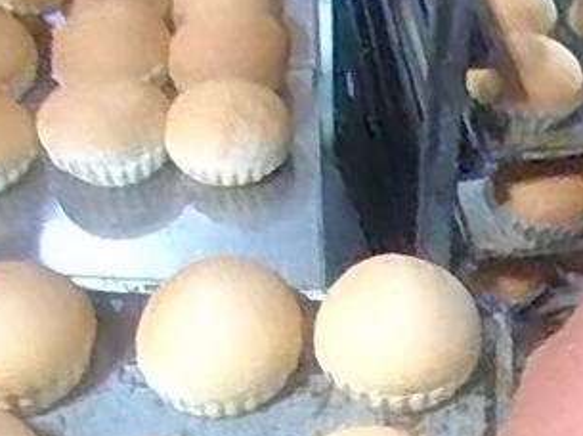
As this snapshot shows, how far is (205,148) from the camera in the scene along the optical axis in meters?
0.714

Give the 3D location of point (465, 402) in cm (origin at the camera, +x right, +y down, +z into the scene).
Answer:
(9.2, 9.7, 56.1)

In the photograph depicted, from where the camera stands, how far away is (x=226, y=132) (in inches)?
28.36

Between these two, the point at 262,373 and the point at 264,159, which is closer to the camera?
the point at 262,373

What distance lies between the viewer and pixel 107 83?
0.781m

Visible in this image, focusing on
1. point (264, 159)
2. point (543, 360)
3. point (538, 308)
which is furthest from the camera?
point (538, 308)

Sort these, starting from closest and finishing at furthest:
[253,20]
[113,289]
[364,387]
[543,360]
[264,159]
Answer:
[543,360]
[364,387]
[113,289]
[264,159]
[253,20]

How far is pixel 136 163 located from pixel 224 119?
6.9 cm

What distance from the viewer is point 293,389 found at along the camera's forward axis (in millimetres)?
589

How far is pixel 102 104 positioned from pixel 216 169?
0.120m

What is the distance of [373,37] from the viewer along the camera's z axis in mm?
1420

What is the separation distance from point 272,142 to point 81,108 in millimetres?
149

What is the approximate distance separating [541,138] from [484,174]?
0.055 meters

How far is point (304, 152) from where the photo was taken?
0.774 m

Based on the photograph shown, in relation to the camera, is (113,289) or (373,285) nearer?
(373,285)

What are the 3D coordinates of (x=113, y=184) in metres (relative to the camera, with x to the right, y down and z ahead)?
(-0.123, -0.023, 0.749)

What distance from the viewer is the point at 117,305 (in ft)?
2.151

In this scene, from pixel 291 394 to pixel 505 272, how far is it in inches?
15.85

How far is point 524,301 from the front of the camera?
38.27 inches

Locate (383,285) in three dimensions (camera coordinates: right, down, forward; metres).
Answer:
(0.049, 0.036, 0.572)

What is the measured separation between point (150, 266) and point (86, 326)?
13.8 cm

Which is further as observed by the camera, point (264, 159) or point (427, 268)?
point (264, 159)

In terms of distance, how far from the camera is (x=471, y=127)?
805 mm
